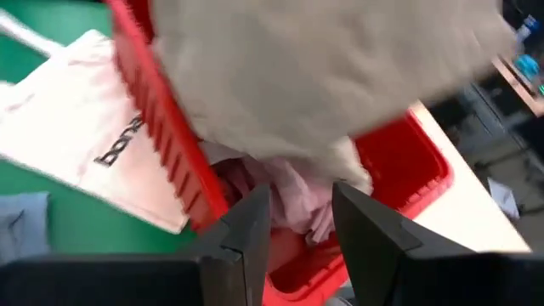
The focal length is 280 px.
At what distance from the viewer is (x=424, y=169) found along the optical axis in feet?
1.760

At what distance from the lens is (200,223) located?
16.36 inches

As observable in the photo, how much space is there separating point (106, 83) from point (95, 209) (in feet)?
0.796

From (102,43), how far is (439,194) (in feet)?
2.288

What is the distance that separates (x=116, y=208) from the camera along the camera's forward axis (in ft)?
1.420

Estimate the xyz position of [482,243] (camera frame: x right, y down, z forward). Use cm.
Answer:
(65.4, 28.0, 85.0)

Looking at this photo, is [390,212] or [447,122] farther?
[447,122]

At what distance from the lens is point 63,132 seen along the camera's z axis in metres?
0.442

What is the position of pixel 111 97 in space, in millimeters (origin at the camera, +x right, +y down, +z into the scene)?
(-299, -105, 510)

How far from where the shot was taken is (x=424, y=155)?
1.737ft

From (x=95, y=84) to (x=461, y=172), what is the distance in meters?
1.150

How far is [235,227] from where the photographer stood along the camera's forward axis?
6.9cm

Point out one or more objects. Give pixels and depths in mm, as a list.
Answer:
- mottled pink garment [285,195]: 481 mm

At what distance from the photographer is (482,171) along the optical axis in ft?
9.339

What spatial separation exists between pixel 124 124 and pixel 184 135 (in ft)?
0.814

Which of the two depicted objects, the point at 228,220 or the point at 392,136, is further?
the point at 392,136

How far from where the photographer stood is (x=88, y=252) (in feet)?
1.279
